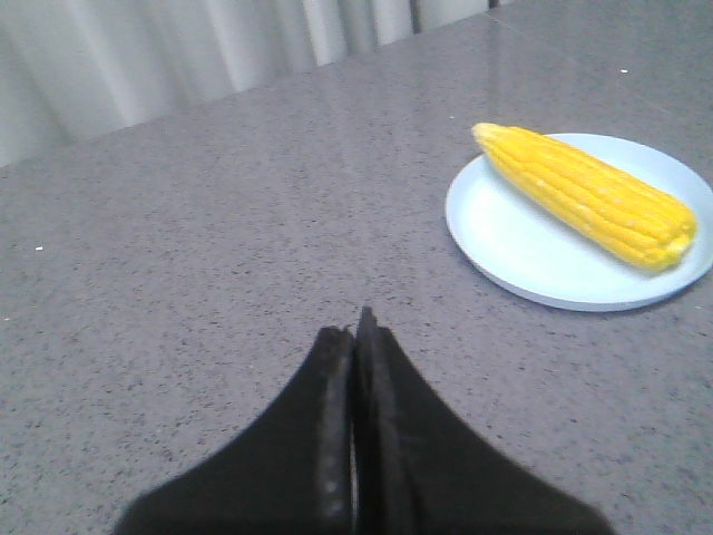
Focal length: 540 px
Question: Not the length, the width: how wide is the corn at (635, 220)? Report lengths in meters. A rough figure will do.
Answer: about 0.05 meters

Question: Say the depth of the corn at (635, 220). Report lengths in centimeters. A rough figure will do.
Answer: about 35 centimeters

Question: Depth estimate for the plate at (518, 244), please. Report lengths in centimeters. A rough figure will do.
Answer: about 40 centimeters

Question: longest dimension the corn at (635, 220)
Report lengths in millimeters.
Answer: about 177 millimeters

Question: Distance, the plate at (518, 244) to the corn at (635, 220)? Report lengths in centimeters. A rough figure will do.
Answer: about 8 centimeters

